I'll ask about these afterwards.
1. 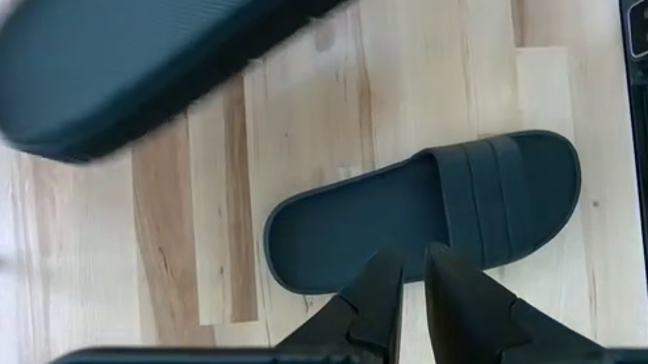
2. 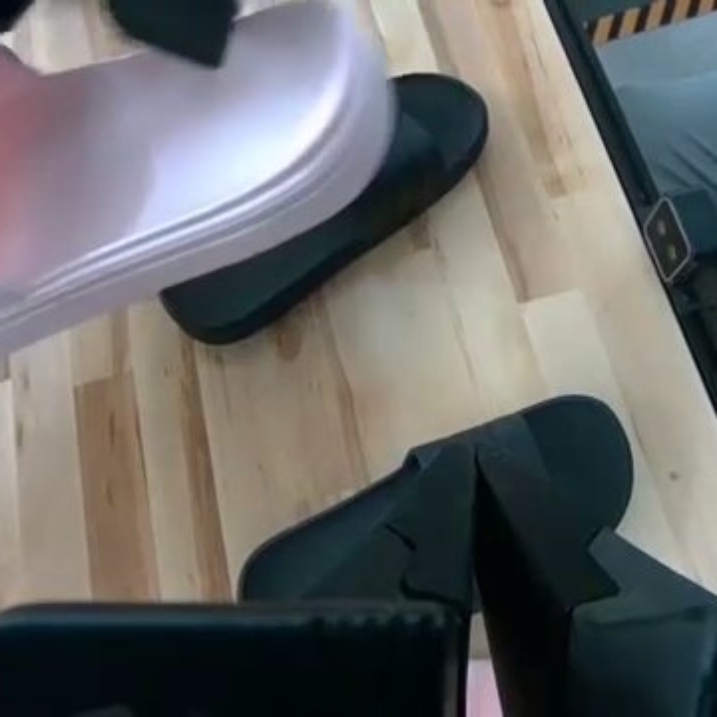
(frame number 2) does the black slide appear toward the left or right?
left
